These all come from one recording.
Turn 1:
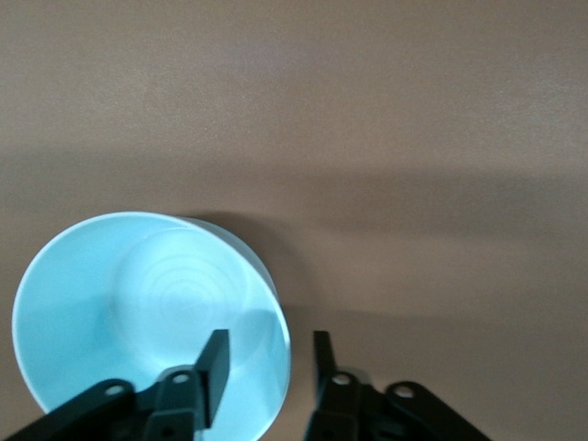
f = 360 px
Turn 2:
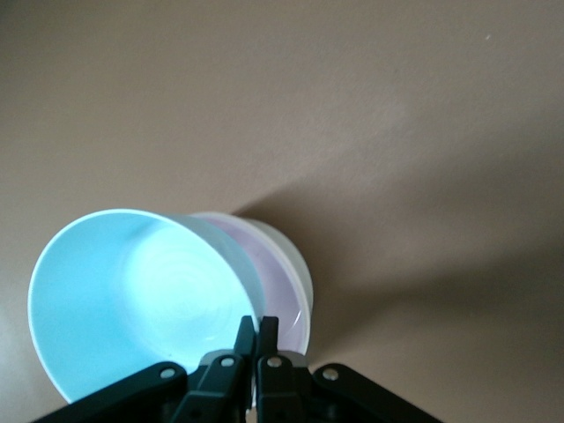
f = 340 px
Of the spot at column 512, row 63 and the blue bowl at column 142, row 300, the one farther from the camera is the blue bowl at column 142, row 300.
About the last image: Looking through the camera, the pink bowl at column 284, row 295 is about 222 mm away.
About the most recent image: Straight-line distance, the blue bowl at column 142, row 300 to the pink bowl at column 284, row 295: 87 mm.
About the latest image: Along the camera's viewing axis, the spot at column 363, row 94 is 203 mm out.
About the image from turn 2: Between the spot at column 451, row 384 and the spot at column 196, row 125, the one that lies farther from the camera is the spot at column 196, row 125.
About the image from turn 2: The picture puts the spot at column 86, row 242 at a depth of 172 mm.
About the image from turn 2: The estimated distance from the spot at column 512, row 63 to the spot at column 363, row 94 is 76 mm.
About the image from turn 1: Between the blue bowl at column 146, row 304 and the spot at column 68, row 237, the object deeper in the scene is the blue bowl at column 146, row 304.
